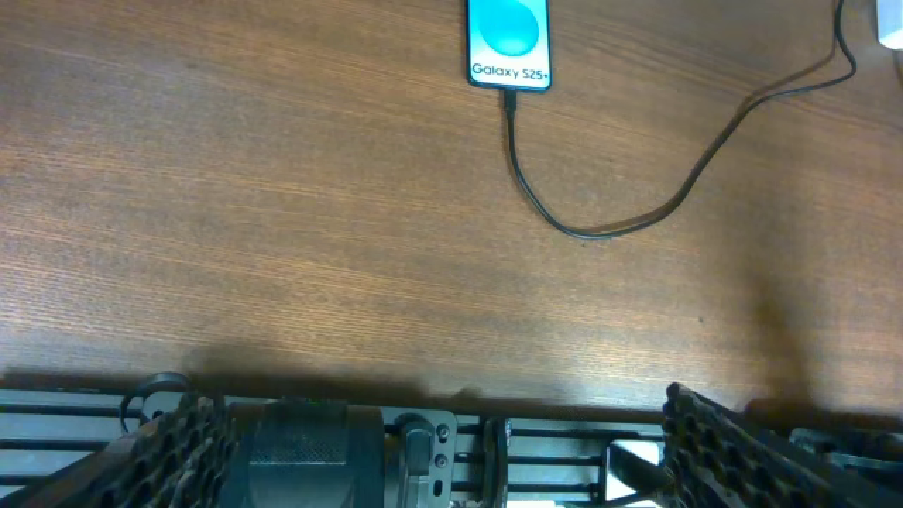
(1) Sideways distance, fingertips to the phone? A rough figure will do.
Solution: I'd say 5 centimetres right.
(2) Going 20 centimetres along the direction the fingers point: short of the phone still? (yes/no)
Solution: Yes.
(3) What vertical correction in the tool frame aligns the tool tip with the phone? A rough figure will do.
Solution: Moving 6 centimetres up aligns it.
